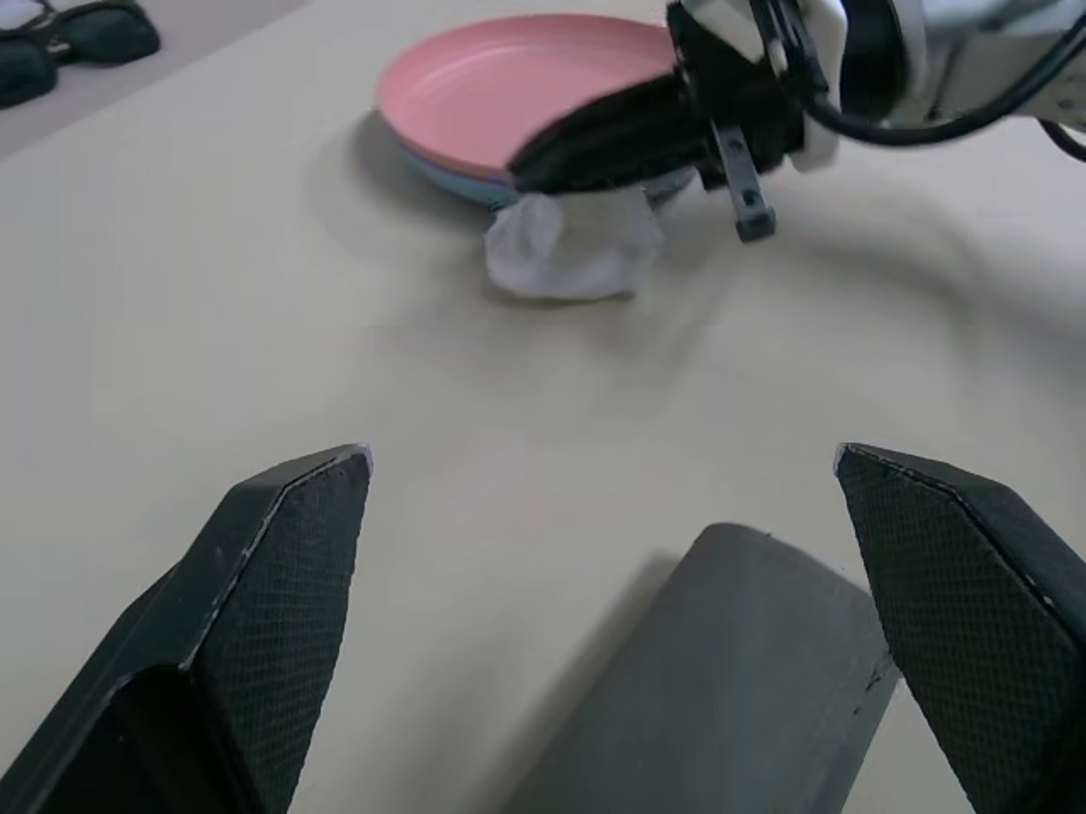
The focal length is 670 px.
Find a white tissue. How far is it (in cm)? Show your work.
Location: (570, 246)
Edges: (485, 252), (662, 240)
Size in the image = sqrt((662 - 485)^2 + (252 - 240)^2) = 177 px
Real size ≈ 7.7 cm
Distance = focal length * real size / size in the image = 670 * 7.7 / 177 = 29.1 cm
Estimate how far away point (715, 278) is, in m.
0.30
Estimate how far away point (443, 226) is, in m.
0.33
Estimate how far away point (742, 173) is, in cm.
22.4
